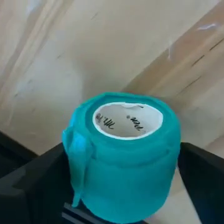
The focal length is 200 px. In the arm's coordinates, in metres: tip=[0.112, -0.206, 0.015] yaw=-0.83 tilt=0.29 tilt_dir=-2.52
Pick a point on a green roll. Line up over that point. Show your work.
Green roll: pixel (120, 155)
Spot straight below the gripper: (125, 150)
Gap right in the image ≈ -0.004 m
Gap up in the image ≈ 0.025 m, after correcting for the viewing angle (in raw pixels, the point is below the landing spot)
Image right, in the arm's axes = (cos(yaw), sin(yaw)) = (cos(-0.83), sin(-0.83)) = (0.675, -0.738)
Image up, in the arm's axes = (-sin(yaw), cos(yaw)) = (0.738, 0.675)
Move = gap right × image right + gap up × image up = -0.004 × (0.675, -0.738) + 0.025 × (0.738, 0.675) = (0.016, 0.020) m
Target = tip + move = (0.112, -0.206) + (0.016, 0.020) = (0.128, -0.186) m
Distance to move = √(0.016² + 0.020²) = 0.026 m
Lined up before moving (within 0.02 m)? 0.026 ≥ 0.02, so no
